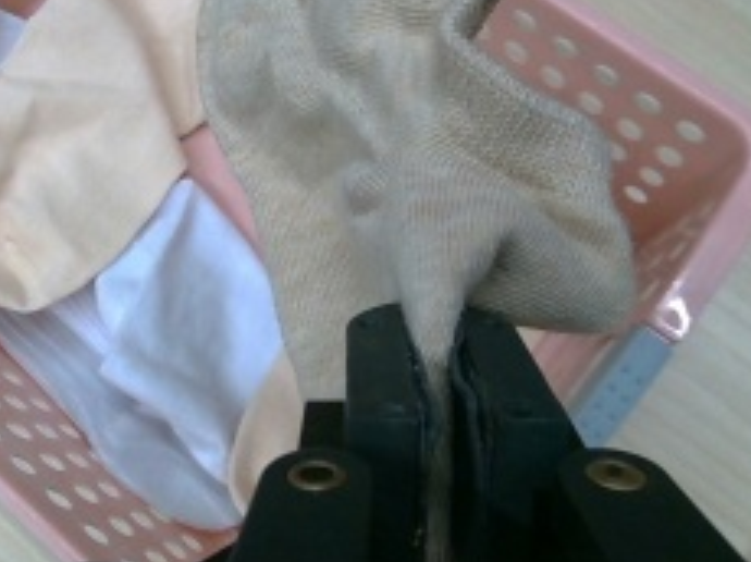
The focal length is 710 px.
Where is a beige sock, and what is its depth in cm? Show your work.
Pixel: (57, 161)
Edges: (2, 66), (167, 185)
Apparent size = √((167 − 2)² + (185 − 66)²) = 203 px
Physical size ≈ 7.6 cm
Distance from the camera = focal length × physical size ÷ apparent size = 710 × 7.6 ÷ 203 = 26.6 cm
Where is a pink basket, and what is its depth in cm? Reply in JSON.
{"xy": [697, 181], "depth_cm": 22.0}
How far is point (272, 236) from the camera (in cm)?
14.0
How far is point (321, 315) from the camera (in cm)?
13.3
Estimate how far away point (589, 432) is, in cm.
18.1
